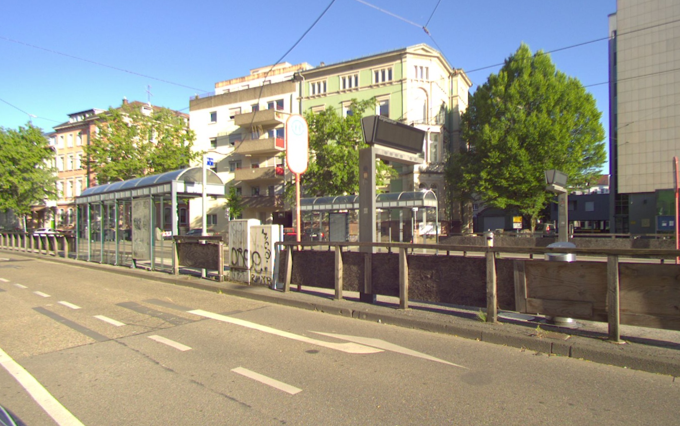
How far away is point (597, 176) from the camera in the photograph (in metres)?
32.3

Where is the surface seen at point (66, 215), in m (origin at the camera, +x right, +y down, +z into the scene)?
(-38.85, 0.29, 60.27)

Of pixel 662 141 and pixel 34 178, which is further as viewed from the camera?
pixel 34 178

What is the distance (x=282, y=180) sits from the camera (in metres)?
41.8

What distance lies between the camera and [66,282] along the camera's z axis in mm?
11487

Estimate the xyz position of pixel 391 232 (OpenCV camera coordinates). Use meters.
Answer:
(4.48, 1.66, 36.07)

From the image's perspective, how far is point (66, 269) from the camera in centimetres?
1511

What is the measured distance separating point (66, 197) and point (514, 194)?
2339 inches

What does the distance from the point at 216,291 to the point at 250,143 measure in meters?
34.5

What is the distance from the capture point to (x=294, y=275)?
8.44 meters

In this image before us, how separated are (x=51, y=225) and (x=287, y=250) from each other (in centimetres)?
6849

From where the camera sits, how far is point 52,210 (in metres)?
62.7

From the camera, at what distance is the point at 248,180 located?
138ft

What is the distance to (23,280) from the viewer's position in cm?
1208

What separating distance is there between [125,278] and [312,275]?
6.98 meters

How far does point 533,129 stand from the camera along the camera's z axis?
91.5ft

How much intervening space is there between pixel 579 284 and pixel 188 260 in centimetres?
933

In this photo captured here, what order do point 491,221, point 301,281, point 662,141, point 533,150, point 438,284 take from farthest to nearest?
point 491,221
point 662,141
point 533,150
point 301,281
point 438,284

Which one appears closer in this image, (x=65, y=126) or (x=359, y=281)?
(x=359, y=281)

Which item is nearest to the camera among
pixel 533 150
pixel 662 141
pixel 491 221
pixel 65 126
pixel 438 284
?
pixel 438 284

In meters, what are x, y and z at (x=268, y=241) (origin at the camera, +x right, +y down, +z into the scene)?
(-1.52, 0.59, 8.93)

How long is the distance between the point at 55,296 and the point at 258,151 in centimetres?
3333

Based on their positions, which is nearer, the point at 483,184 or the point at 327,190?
the point at 483,184
